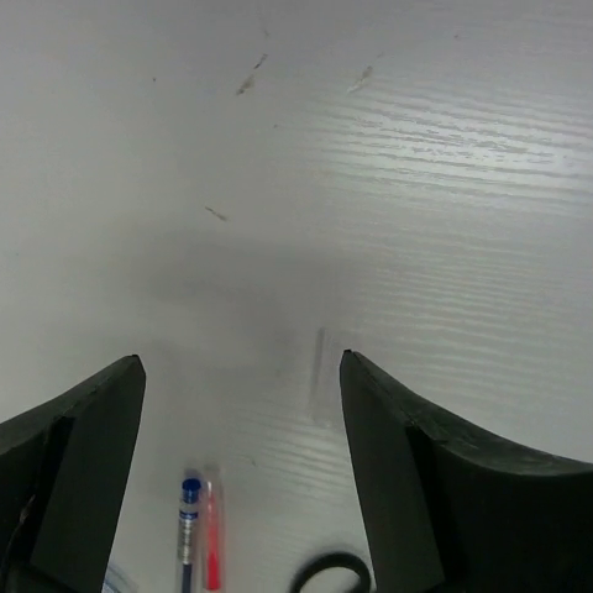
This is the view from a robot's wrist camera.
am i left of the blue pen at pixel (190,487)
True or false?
false
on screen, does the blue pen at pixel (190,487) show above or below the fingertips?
below
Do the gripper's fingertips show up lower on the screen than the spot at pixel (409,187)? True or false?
true
